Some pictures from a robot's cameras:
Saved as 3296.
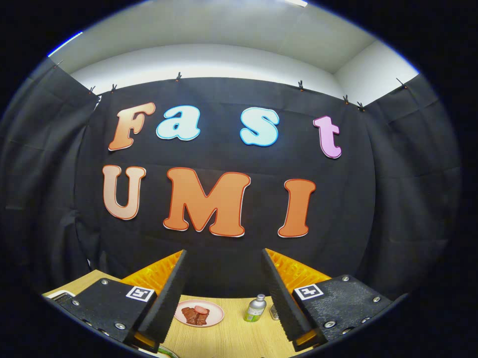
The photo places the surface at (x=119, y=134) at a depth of seven hundred forty-three millimetres.
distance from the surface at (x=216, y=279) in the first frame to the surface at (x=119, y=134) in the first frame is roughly one thousand forty-one millimetres
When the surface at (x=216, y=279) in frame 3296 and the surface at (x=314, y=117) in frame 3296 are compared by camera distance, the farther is the surface at (x=314, y=117) in frame 3296.
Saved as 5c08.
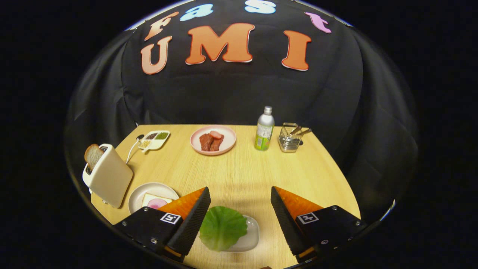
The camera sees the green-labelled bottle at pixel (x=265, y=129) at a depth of four hundred nineteen millimetres.
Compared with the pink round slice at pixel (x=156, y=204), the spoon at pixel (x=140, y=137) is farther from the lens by three hundred ten millimetres.
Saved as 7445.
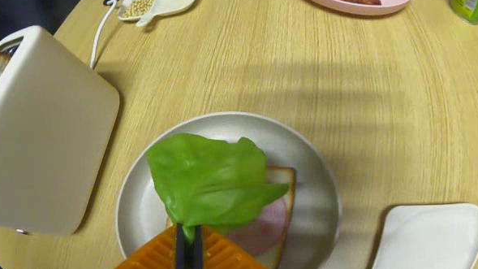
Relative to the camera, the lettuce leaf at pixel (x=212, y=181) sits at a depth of one hundred fifty-one millimetres.
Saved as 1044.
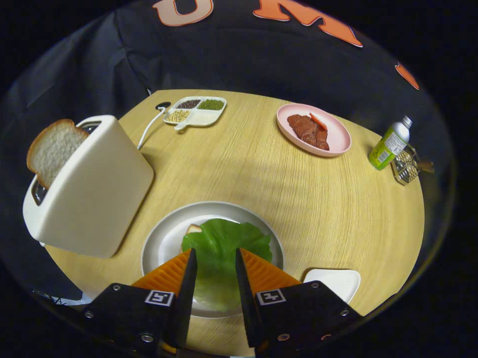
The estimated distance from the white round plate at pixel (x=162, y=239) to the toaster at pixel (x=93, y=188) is one hundred thirty-two millimetres.
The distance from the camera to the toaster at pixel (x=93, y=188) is one hundred forty millimetres.
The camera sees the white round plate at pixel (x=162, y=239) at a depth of two hundred ten millimetres.
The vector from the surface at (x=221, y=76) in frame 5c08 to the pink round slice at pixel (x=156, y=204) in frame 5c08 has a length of six hundred eighty-five millimetres.
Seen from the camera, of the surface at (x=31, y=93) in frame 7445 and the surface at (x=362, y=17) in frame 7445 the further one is the surface at (x=362, y=17) in frame 7445.
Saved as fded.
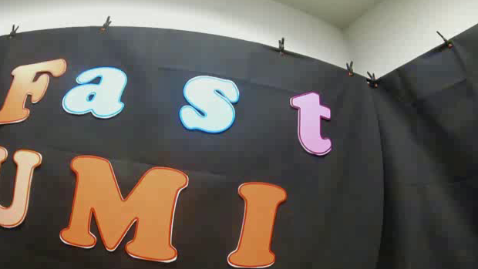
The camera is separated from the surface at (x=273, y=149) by eight hundred seventy-eight millimetres.
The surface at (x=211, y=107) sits eight hundred eighty-six millimetres from the camera.
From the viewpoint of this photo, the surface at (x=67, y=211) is five hundred ninety-four millimetres away.
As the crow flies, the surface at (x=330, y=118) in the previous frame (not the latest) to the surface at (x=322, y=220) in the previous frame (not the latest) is three hundred forty-one millimetres.
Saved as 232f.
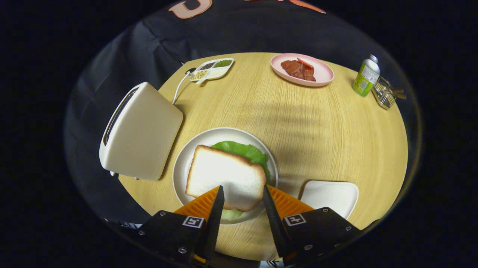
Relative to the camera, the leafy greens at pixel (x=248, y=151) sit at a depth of two hundred fourteen millimetres.
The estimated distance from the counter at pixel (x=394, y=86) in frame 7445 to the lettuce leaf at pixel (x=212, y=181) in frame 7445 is two hundred thirty-five millimetres.
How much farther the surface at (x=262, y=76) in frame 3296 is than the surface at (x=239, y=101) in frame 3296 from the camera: one hundred seventy-four millimetres.
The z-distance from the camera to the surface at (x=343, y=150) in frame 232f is one hundred eighty-six millimetres.
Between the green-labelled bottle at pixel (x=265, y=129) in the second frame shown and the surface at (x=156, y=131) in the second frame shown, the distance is five hundred ninety-two millimetres.
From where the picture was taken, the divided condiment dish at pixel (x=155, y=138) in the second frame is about five hundred seven millimetres away.
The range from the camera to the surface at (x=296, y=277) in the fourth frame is one hundred ninety-eight millimetres.
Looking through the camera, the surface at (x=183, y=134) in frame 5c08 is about five hundred eighty-seven millimetres away.
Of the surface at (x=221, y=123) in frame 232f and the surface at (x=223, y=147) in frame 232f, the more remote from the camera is the surface at (x=221, y=123) in frame 232f.
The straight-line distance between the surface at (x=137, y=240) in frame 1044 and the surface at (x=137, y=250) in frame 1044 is nineteen millimetres.
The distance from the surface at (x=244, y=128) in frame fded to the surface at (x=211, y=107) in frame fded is one hundred forty-two millimetres.
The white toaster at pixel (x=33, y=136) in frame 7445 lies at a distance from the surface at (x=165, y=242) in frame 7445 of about one hundred sixty-seven millimetres.
